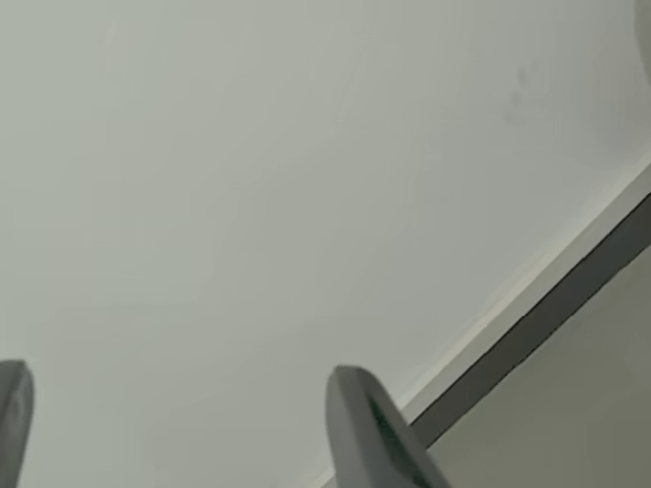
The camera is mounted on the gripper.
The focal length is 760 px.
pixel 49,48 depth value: 60 cm
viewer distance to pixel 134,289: 70 cm
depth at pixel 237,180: 67 cm
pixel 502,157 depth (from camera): 71 cm
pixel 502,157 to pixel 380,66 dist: 14 cm
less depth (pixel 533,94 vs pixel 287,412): pixel 533,94
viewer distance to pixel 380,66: 65 cm
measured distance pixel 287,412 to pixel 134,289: 22 cm
